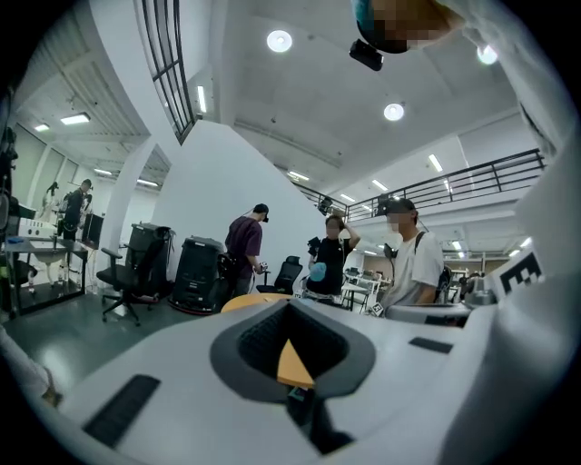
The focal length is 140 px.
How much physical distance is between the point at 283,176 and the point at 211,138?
5.803ft

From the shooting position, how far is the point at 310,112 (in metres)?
3.809

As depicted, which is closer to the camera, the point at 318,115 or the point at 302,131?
the point at 318,115

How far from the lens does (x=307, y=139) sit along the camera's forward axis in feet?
16.578

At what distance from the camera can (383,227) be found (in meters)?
3.994

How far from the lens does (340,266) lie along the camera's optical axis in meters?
1.250

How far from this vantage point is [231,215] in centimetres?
241.6

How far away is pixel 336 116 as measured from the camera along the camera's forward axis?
3.737 m

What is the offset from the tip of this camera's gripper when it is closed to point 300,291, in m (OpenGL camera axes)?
(0.084, -0.443, -0.977)

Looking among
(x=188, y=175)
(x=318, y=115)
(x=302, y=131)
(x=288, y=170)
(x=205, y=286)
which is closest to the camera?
(x=205, y=286)

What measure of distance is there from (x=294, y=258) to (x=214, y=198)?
1.884m

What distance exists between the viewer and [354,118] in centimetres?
359.6

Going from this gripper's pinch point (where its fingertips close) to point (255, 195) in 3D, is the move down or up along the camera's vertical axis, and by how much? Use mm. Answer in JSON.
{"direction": "up", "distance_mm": 784}

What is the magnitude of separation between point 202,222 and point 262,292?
1.622 meters

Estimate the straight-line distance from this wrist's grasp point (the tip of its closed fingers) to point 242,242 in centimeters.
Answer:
130.7

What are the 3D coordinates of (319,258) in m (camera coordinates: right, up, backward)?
(0.293, -0.260, -1.344)

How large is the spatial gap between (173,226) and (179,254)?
1.659 ft

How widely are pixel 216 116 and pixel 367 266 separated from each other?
1081.1cm

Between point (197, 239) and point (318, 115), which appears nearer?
point (197, 239)

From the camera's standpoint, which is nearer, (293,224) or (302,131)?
(293,224)

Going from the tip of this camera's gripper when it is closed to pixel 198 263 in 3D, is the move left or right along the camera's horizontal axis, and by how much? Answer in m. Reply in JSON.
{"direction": "left", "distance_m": 1.186}

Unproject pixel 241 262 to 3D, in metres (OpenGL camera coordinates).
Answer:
(-0.495, -0.308, -1.327)

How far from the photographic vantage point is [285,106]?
3727 millimetres

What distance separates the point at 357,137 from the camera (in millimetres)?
4297

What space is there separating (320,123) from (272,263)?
16.639 ft

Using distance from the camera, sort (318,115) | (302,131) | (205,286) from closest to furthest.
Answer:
(205,286) < (318,115) < (302,131)

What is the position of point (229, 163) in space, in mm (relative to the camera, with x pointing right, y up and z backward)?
(-1212, 1393, -2439)
